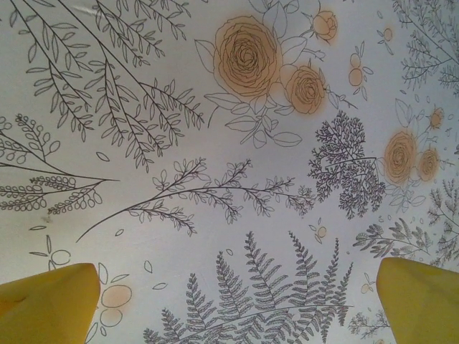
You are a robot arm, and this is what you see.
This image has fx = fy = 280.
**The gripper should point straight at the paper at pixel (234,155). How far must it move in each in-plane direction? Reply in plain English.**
The horizontal and vertical correction to target the paper at pixel (234,155) is 0.001 metres left and 0.016 metres up.

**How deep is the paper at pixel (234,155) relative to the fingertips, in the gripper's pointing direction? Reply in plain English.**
Counting only the direction the gripper points, the paper at pixel (234,155) is ahead of the jaw tips by 0.064 metres.

